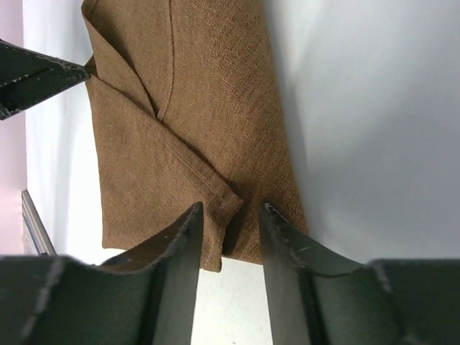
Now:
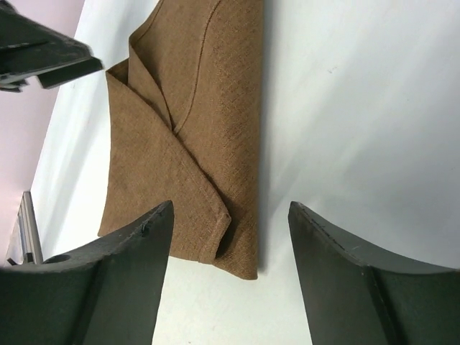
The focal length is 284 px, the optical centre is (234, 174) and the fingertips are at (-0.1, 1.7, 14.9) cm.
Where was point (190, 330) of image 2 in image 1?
[233, 330]
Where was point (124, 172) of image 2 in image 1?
[108, 171]
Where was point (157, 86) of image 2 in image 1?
[127, 64]
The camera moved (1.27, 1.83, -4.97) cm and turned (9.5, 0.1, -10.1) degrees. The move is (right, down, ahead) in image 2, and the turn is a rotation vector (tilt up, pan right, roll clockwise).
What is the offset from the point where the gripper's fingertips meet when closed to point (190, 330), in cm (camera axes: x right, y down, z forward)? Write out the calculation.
Same point in image 1: (233, 330)
Lens distortion: small
With the camera's turn undone = (233, 330) rotated by (-9.5, -0.1, 10.1) degrees = (197, 395)
Disparity in y = 395 − 330 = 65 px
Pixels from centre = 395 − 174 = 221 px
Depth = (focal length × move down − pixels from centre × move ahead) / disparity = (284 × 1.83 − 221 × (-4.97)) / 65 = (519.72 − (-1098.37)) / 65 = 1618.09 / 65 = 24.9 cm
Right of the camera ≈ -3.9 cm
Down from the camera ≈ 14.0 cm
Offset = (right, down, depth) − fingertips = (-3.9, 14.0, 24.9) − (-0.1, 1.7, 14.9) = (-3.8, 12.3, 10.0) cm
Between the fingers? no
